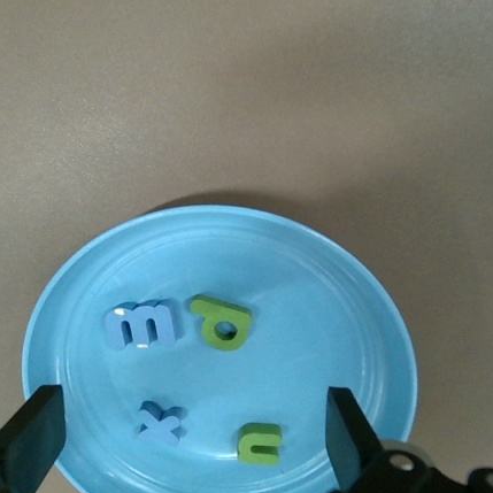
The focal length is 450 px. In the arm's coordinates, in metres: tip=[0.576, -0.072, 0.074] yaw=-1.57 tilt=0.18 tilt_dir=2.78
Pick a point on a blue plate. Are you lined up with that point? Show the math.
Blue plate: pixel (328, 328)
Where the gripper would land: (210, 332)
Error right in the image: about 0.060 m
Error up in the image: about -0.001 m
Image right, in the arm's axes = (cos(yaw), sin(yaw)) = (cos(-1.57), sin(-1.57)) = (0.001, -1.000)
Image up, in the arm's axes = (-sin(yaw), cos(yaw)) = (1.000, 0.001)
Move = error right * image right + error up * image up = 0.060 * (0.001, -1.000) + (-0.001) * (1.000, 0.001) = (-0.001, -0.060) m
New position = tip + move = (0.576, -0.072) + (-0.001, -0.060) = (0.575, -0.132) m
Length of the move = sqrt((-0.001)^2 + (-0.060)^2) = 0.060 m
Lined up (within 0.02 m)? 0.060 >= 0.02, so no
